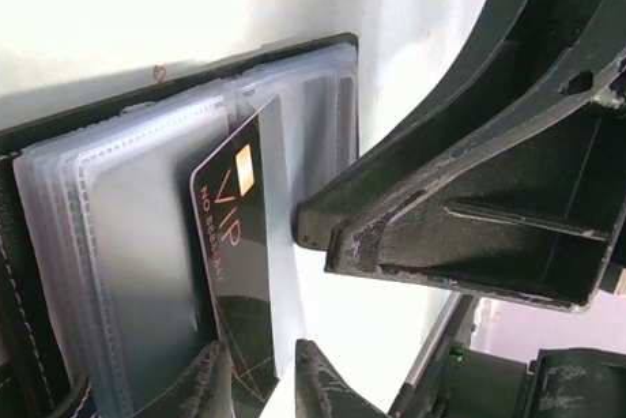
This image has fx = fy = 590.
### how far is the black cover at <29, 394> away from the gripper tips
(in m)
0.058

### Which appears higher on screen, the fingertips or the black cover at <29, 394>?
the fingertips

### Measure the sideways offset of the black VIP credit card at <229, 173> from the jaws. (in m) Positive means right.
-0.007

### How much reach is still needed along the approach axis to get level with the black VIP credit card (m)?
0.029

